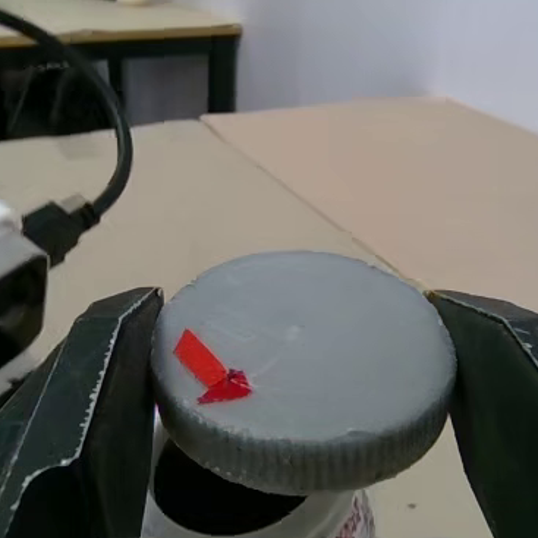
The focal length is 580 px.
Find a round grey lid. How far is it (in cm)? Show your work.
Position in the image: (340, 349)
Edge pixels: (154, 373), (453, 373)
Size in the image = 453 - 154 = 299 px
Physical size ≈ 4.4 cm
Distance = focal length × physical size / size in the image = 580 × 4.4 / 299 = 8.5 cm
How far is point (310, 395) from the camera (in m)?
0.080
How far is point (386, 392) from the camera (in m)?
0.080
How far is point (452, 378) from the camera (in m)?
0.084
